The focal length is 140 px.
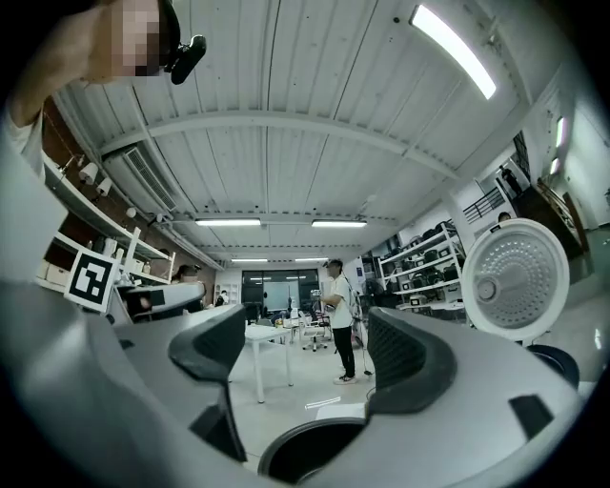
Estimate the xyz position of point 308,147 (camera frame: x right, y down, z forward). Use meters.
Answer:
(0.054, -1.161, 1.648)

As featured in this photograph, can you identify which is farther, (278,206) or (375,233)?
(375,233)

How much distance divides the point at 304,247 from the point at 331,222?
2.211 m

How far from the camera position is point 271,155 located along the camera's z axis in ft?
5.637

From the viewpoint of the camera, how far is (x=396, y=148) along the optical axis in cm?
143.3

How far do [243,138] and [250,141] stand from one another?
0.287 ft

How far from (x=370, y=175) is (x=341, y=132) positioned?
3.546 feet

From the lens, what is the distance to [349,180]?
2.216 meters

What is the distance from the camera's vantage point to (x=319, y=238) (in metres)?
4.250

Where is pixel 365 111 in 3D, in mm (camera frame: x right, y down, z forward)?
(674, -1402, 1199)

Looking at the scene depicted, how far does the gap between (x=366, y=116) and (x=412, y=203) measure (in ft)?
8.101

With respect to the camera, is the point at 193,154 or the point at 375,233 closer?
the point at 193,154

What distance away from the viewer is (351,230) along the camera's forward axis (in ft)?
12.746

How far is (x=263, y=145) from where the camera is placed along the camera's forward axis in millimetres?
1566

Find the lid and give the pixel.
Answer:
(516, 277)

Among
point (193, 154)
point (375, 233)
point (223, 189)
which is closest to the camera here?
point (193, 154)

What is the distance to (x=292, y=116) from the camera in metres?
1.172

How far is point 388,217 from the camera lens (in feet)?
11.136
